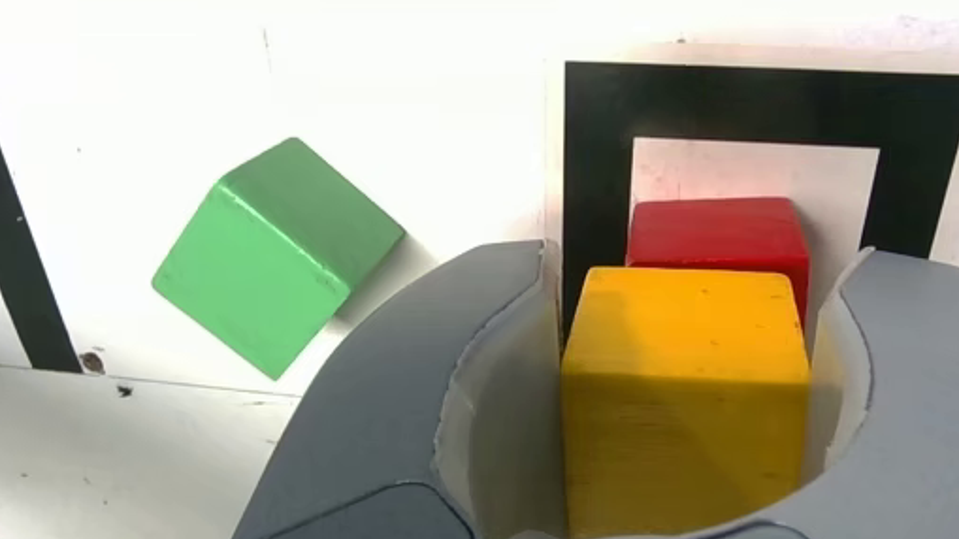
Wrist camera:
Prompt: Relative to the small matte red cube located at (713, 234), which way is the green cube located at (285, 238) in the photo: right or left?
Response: left

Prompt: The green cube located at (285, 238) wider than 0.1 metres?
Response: no

